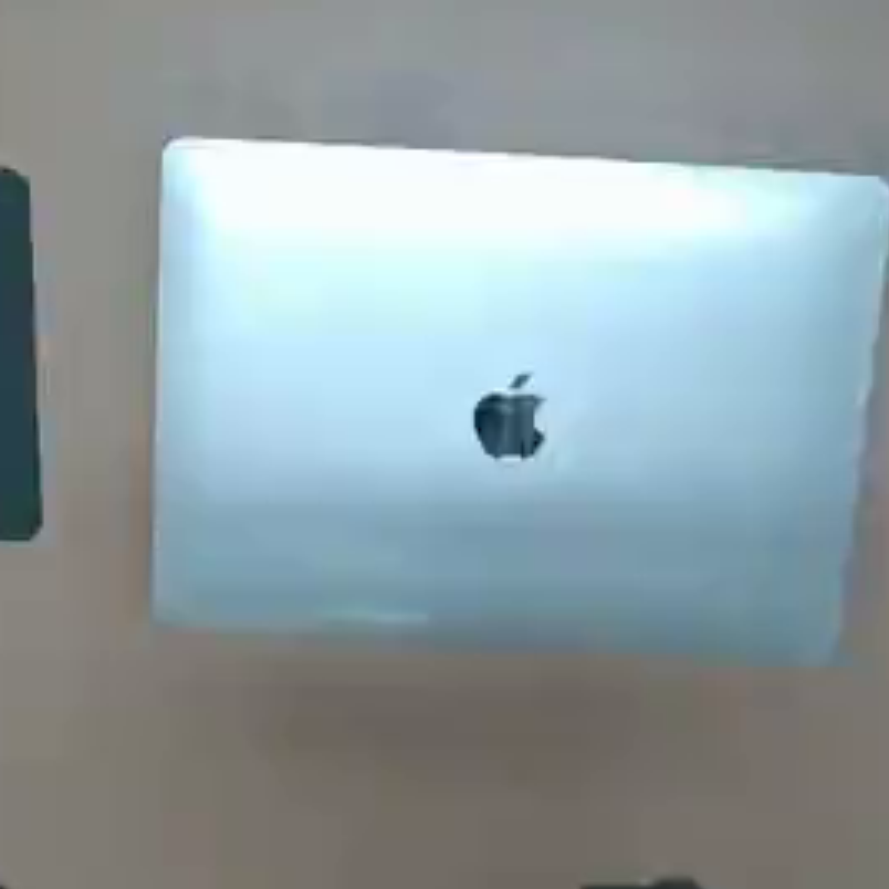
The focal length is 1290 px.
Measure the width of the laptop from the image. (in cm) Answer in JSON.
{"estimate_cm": 21.2}
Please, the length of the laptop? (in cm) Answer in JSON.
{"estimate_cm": 30.5}
